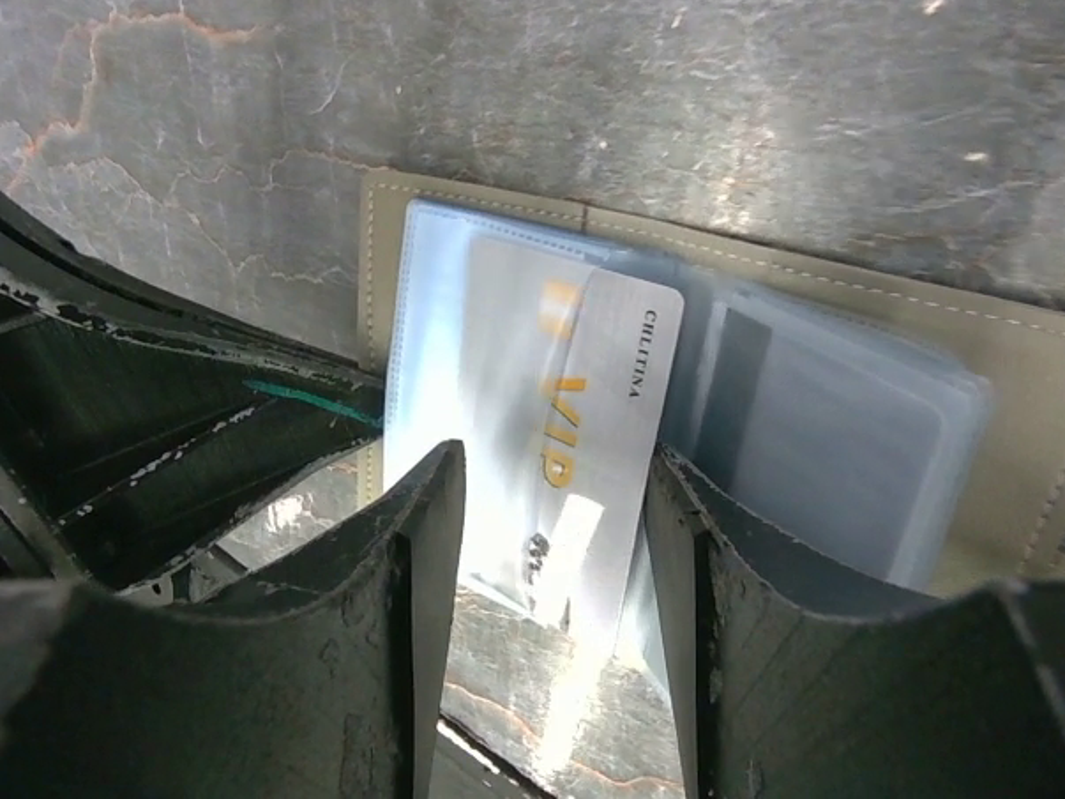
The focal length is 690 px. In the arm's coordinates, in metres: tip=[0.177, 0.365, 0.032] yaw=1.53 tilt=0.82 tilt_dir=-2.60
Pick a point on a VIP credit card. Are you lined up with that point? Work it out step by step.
VIP credit card: pixel (567, 352)
Spot straight below the gripper: (557, 455)
Gap right in the picture ≈ 0.003 m
Gap up in the picture ≈ 0.023 m
Picture right, in the arm's axes = (cos(yaw), sin(yaw)) = (cos(1.53), sin(1.53)) = (0.041, 0.999)
Picture up, in the arm's axes = (-sin(yaw), cos(yaw)) = (-0.999, 0.041)
Move = gap right × picture right + gap up × picture up = 0.003 × (0.041, 0.999) + 0.023 × (-0.999, 0.041) = (-0.023, 0.004) m
New position = tip + move = (0.177, 0.365) + (-0.023, 0.004) = (0.154, 0.369) m
Distance to move = √((-0.023)² + 0.004²) = 0.023 m
Lined up (within 0.02 m)? 0.023 ≥ 0.02, so no
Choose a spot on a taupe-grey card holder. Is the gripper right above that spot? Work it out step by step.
Taupe-grey card holder: pixel (1053, 366)
Spot straight below the gripper: (557, 455)
Gap right in the picture ≈ 0.089 m
Gap up in the picture ≈ 0.026 m
Picture right, in the arm's axes = (cos(yaw), sin(yaw)) = (cos(1.53), sin(1.53)) = (0.041, 0.999)
Picture up, in the arm's axes = (-sin(yaw), cos(yaw)) = (-0.999, 0.041)
Move = gap right × picture right + gap up × picture up = 0.089 × (0.041, 0.999) + 0.026 × (-0.999, 0.041) = (-0.022, 0.090) m
New position = tip + move = (0.177, 0.365) + (-0.022, 0.090) = (0.155, 0.455) m
Distance to move = √((-0.022)² + 0.090²) = 0.093 m
Lined up (within 0.02 m)? 0.093 ≥ 0.02, so no
